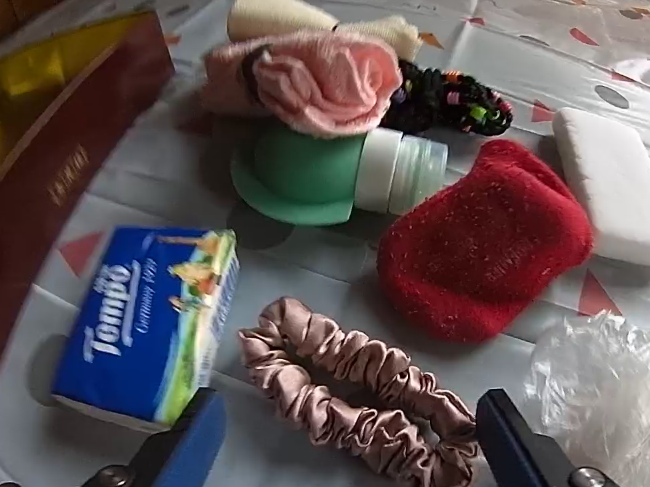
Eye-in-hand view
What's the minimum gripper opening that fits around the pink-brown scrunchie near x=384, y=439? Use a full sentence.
The pink-brown scrunchie near x=384, y=439 has a width of 3.5 cm.
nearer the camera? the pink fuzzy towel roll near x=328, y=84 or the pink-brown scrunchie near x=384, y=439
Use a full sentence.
Measured from the camera, the closer of the pink fuzzy towel roll near x=328, y=84 and the pink-brown scrunchie near x=384, y=439 is the pink-brown scrunchie.
